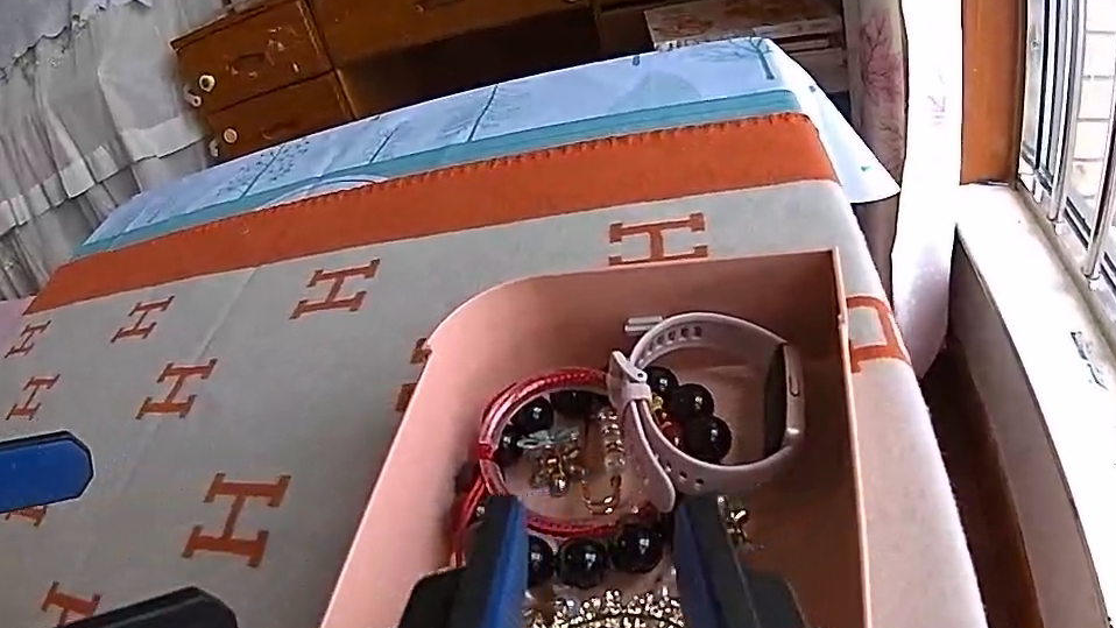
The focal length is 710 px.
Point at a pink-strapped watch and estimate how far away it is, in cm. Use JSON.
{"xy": [670, 471], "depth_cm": 19.4}
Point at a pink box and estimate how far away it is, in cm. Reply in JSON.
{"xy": [522, 329], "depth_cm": 25.0}
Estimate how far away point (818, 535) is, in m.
0.179
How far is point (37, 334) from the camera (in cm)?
45.3
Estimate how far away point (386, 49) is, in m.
1.165
